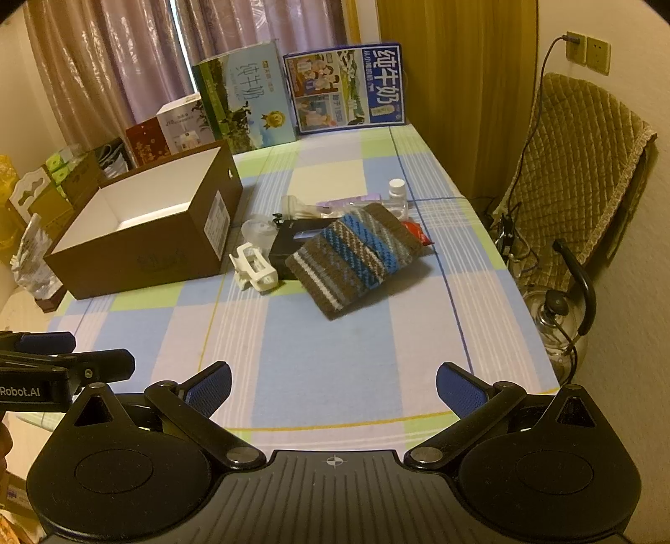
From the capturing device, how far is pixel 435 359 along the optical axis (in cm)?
30.3

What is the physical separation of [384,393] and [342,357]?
0.06 metres

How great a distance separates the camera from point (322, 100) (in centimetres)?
67.4

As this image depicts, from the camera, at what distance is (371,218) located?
36.1 cm

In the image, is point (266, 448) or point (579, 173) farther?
point (579, 173)

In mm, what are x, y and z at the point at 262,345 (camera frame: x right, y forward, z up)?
(-83, 345, -64)

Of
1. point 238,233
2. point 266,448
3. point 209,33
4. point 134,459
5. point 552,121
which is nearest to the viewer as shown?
point 134,459

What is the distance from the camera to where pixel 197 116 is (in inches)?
24.93

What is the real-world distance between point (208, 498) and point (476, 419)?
0.209ft

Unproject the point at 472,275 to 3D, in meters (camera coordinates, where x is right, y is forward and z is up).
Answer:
(0.173, 0.370, 0.016)

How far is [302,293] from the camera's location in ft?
1.28

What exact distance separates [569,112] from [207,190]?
849mm

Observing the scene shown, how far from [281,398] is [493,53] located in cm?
99.3

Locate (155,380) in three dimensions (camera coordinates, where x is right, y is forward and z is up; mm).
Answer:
(-221, 326, -112)

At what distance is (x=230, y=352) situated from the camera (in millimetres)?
343

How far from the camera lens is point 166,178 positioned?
54.7 cm

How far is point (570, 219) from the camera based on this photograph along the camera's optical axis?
0.62 m

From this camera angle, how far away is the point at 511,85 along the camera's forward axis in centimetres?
69.7

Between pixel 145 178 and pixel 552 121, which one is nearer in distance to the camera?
pixel 145 178

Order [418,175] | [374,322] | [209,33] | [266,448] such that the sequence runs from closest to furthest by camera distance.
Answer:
[266,448] < [374,322] < [418,175] < [209,33]

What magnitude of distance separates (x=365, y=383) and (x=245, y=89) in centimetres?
67.9

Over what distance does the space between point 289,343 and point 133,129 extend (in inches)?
29.07

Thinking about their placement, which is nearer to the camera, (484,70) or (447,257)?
(447,257)
